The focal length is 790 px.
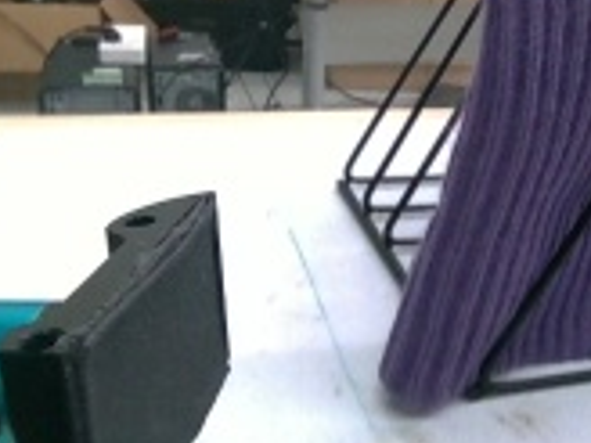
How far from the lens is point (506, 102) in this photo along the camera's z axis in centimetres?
18.4

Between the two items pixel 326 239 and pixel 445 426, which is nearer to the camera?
pixel 445 426

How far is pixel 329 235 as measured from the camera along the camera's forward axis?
0.325m

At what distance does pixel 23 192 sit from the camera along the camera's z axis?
0.365 m

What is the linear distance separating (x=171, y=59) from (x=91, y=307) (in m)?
1.737

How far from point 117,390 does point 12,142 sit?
367mm

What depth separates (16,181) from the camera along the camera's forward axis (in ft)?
1.231

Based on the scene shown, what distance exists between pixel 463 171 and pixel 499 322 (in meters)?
0.048

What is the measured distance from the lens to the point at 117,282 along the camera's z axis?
0.270 feet

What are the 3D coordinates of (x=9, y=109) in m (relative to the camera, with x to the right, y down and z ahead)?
(-0.824, -0.330, 2.456)

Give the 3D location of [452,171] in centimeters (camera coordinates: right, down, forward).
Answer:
(4.0, -1.3, 19.7)

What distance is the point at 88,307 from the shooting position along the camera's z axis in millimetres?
78

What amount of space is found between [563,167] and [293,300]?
4.66 inches

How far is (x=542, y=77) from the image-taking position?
182 mm

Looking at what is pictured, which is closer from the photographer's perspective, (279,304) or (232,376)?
(232,376)

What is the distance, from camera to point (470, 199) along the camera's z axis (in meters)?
0.194

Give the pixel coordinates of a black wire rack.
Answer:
[419,192]
